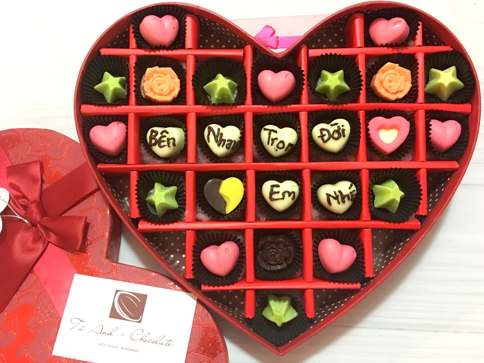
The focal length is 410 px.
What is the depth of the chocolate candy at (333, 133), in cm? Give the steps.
Edge pixels: (311, 134), (349, 134)
True span ≈ 2.7 cm
Span in pixels = 349 - 311 = 38 px
Distance from the camera = focal length · true span / span in pixels = 410 · 2.7 / 38 = 29.1 cm
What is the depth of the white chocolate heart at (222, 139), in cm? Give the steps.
Edge pixels: (204, 135), (241, 135)
True span ≈ 2.7 cm
Span in pixels = 241 - 204 = 37 px
Distance from the camera = focal length · true span / span in pixels = 410 · 2.7 / 37 = 29.9 cm
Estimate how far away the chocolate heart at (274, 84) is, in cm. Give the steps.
Edge pixels: (257, 82), (295, 82)
True span ≈ 2.8 cm
Span in pixels = 295 - 257 = 38 px
Distance from the camera = focal length · true span / span in pixels = 410 · 2.8 / 38 = 30.2 cm
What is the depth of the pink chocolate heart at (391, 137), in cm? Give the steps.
Edge pixels: (368, 132), (408, 132)
True span ≈ 3.0 cm
Span in pixels = 408 - 368 = 40 px
Distance from the camera = focal length · true span / span in pixels = 410 · 3.0 / 40 = 30.8 cm
